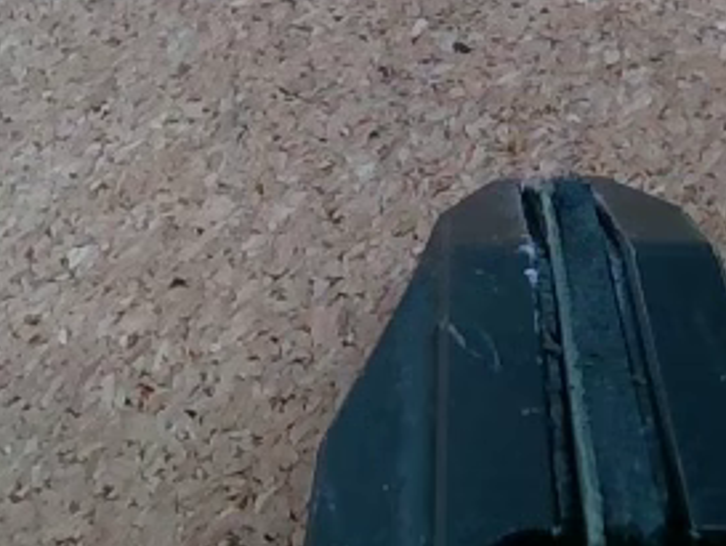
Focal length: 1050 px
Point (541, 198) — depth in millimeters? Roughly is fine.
93mm
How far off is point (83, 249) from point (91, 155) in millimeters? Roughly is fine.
13mm
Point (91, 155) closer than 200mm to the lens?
yes
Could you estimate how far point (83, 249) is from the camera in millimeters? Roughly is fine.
117mm
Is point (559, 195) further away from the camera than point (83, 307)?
no
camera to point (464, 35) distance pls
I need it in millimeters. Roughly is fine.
124mm
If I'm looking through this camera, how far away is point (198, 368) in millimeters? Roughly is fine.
107mm
